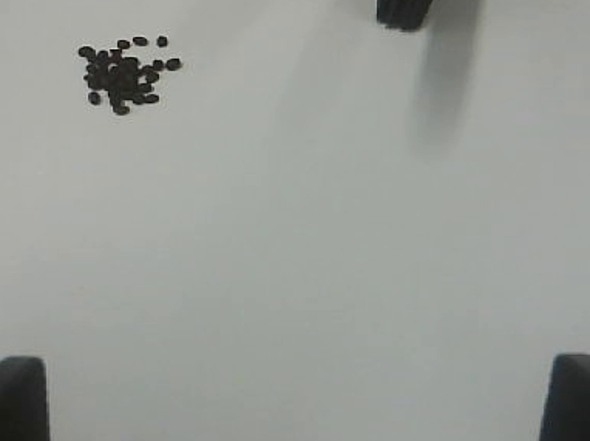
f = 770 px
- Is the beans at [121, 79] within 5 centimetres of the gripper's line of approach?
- no
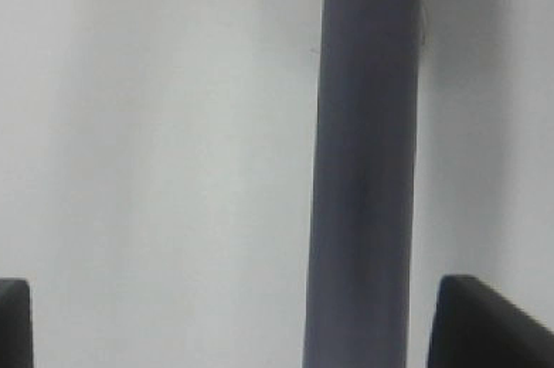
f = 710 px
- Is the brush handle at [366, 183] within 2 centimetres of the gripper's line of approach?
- no
